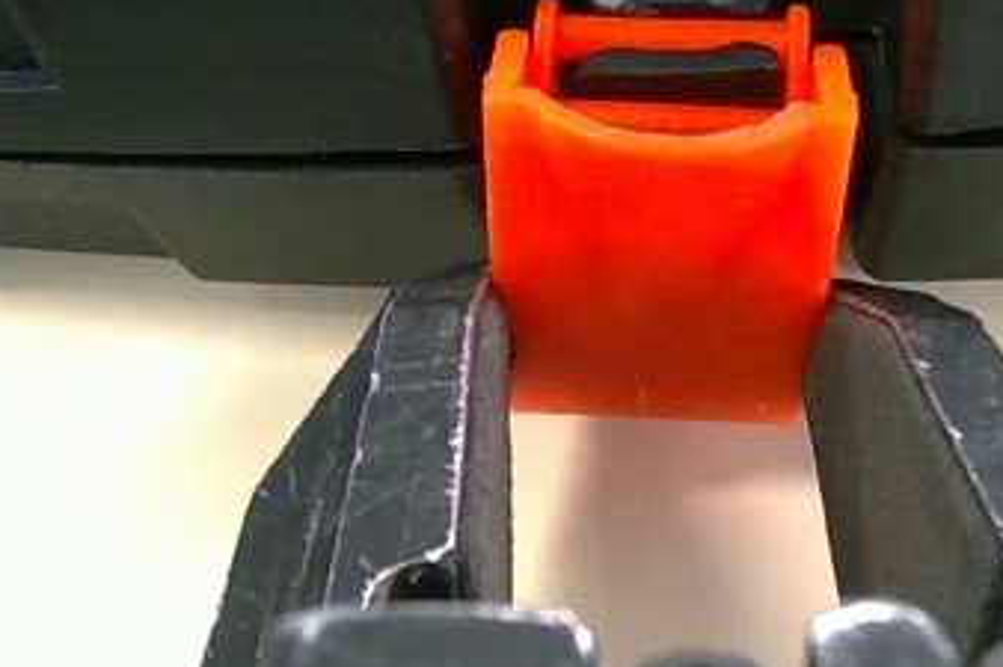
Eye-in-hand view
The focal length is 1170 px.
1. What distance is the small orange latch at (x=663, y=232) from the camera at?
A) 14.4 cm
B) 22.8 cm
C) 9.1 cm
C)
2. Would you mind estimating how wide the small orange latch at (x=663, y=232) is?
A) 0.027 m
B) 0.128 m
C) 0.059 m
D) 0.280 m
A)
